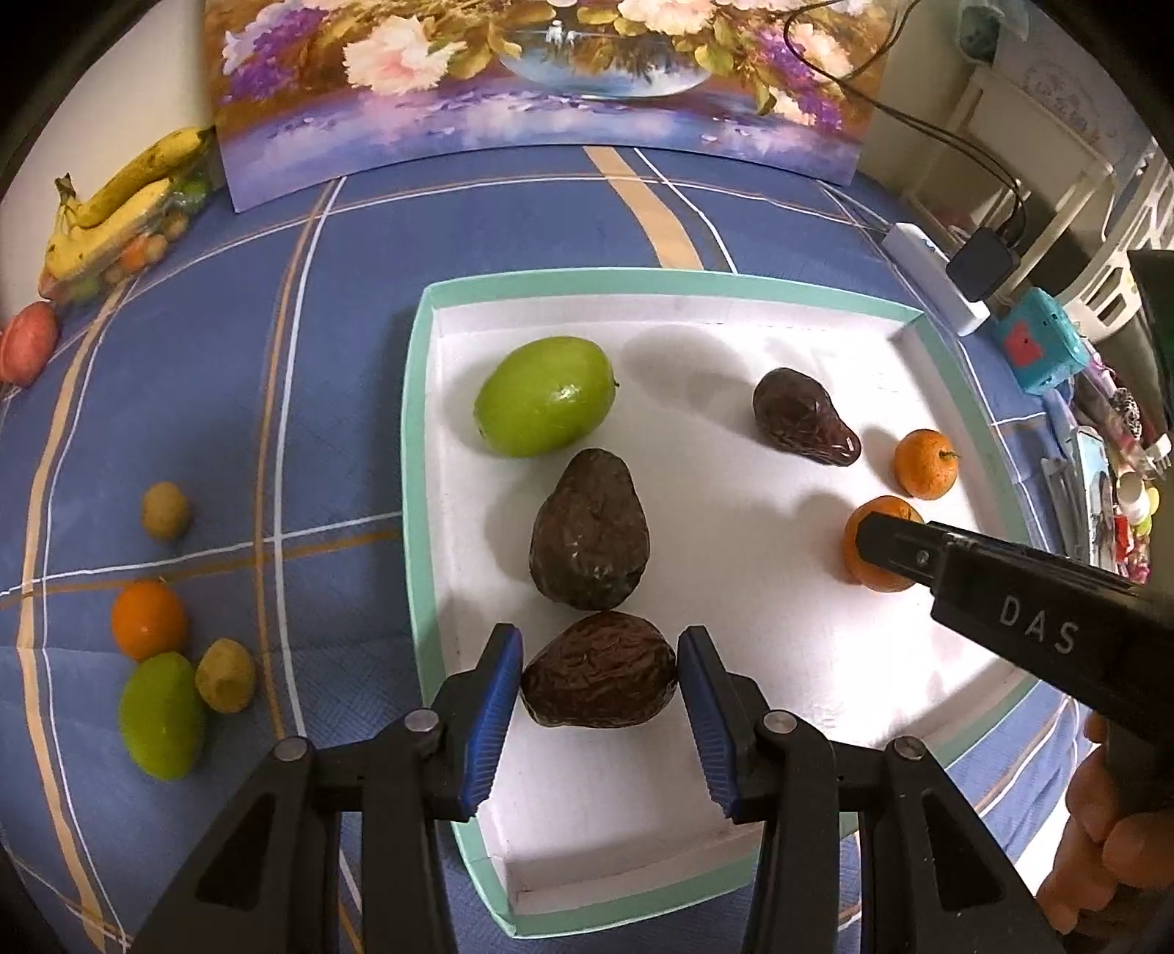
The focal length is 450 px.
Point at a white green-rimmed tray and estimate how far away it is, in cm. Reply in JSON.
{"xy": [596, 826], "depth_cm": 12.3}
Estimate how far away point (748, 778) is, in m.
0.064
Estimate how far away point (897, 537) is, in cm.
12.3
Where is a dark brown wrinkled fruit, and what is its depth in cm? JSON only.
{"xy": [609, 671], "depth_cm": 10.9}
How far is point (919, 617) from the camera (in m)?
0.165
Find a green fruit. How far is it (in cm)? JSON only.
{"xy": [552, 389], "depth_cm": 13.8}
